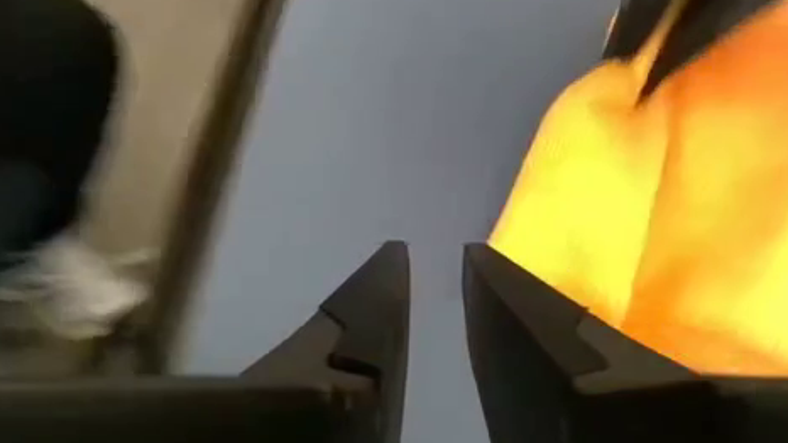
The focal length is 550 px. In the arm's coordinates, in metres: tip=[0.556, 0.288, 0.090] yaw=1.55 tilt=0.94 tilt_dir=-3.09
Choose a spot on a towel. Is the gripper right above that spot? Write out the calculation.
Towel: pixel (716, 188)
Spot straight below the gripper: (433, 369)
Offset right in the image ≈ 0.102 m
Offset up in the image ≈ 0.056 m
Image right, in the arm's axes = (cos(yaw), sin(yaw)) = (cos(1.55), sin(1.55)) = (0.021, 1.000)
Image up, in the arm's axes = (-sin(yaw), cos(yaw)) = (-1.000, 0.021)
Move = offset right × image right + offset up × image up = 0.102 × (0.021, 1.000) + 0.056 × (-1.000, 0.021) = (-0.054, 0.103) m
Target = tip + move = (0.556, 0.288) + (-0.054, 0.103) = (0.502, 0.391) m
Length of the move = √((-0.054)² + 0.103²) = 0.116 m
Lined up (within 0.02 m)? 0.116 ≥ 0.02, so no
